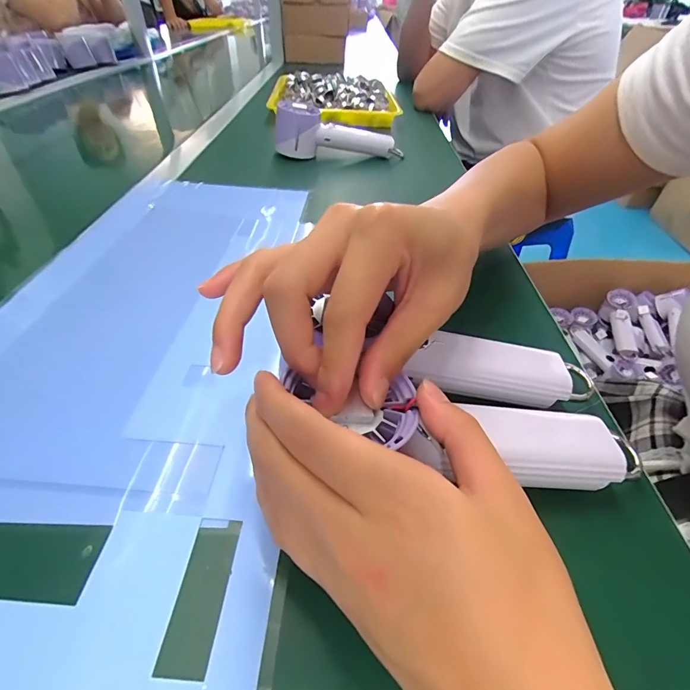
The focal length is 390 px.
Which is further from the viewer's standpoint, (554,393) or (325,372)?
(554,393)

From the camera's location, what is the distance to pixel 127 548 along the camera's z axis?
0.18 m

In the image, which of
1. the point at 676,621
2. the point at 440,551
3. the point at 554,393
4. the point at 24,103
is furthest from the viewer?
the point at 24,103

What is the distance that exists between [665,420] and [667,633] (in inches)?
7.55

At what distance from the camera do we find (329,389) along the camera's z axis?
160mm

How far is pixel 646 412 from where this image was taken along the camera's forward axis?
32.8 centimetres

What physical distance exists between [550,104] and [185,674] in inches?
42.24

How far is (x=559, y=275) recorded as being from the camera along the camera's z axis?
1.00 metres

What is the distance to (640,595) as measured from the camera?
175mm

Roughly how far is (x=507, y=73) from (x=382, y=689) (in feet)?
3.23

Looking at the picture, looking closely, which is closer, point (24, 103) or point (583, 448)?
point (583, 448)

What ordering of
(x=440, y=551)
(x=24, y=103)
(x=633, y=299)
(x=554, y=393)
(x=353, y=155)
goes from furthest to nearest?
(x=633, y=299)
(x=24, y=103)
(x=353, y=155)
(x=554, y=393)
(x=440, y=551)

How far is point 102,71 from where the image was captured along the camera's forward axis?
1118 mm

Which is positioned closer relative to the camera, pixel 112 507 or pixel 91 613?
pixel 91 613

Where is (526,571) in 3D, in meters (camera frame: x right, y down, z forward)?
(0.056, 0.069, 0.120)

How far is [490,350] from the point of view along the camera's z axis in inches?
9.52

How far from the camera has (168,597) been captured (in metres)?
0.17

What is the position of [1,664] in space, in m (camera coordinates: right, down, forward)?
(-0.131, 0.122, 0.149)

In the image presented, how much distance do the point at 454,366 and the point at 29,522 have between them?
0.23 metres

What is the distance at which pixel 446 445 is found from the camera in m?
0.16

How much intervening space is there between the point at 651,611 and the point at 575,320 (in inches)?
38.22

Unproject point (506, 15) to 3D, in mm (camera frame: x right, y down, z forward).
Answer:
(302, -616, 734)

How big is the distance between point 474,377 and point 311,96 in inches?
30.62
